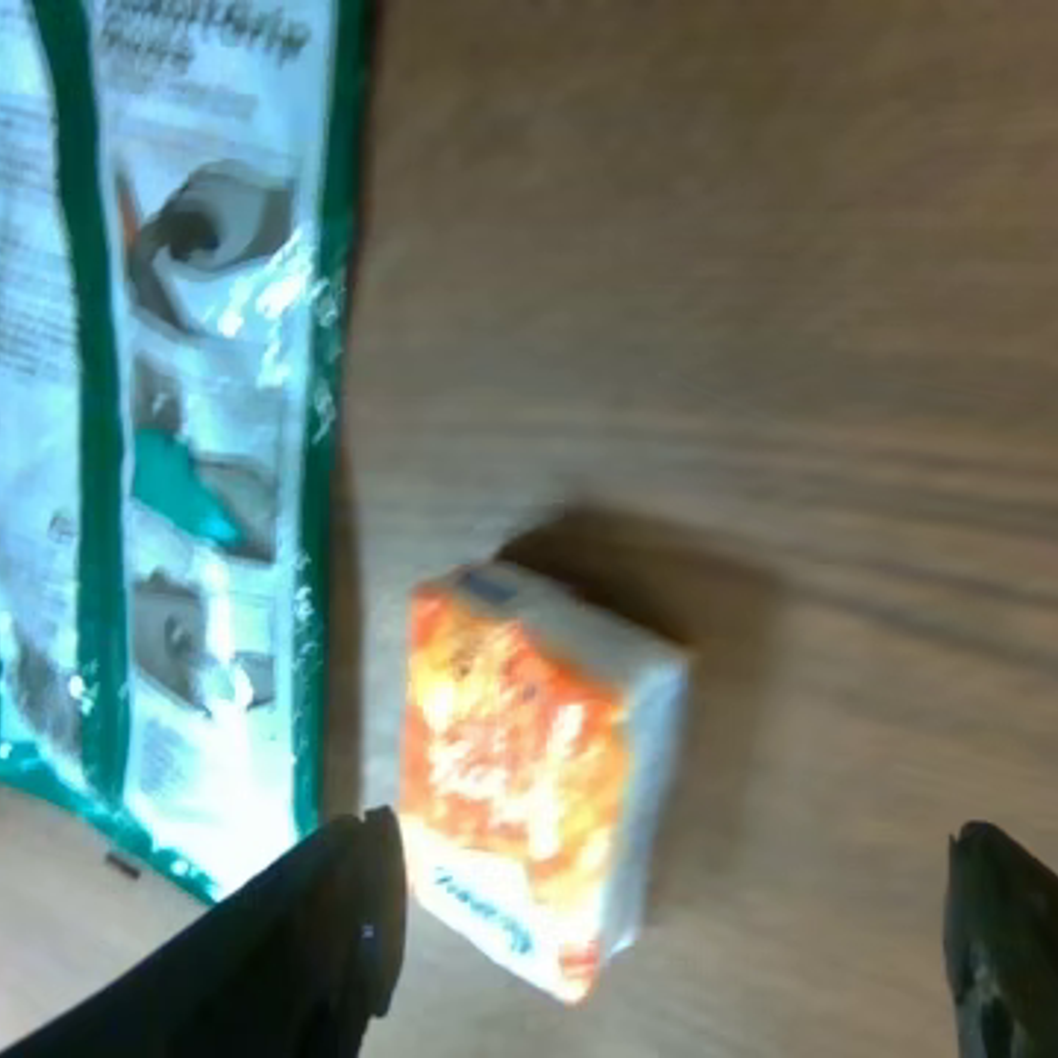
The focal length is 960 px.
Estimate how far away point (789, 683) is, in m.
0.172
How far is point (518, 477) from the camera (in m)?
0.189
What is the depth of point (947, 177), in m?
0.136
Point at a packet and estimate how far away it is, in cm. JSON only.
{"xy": [545, 703], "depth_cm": 16.9}
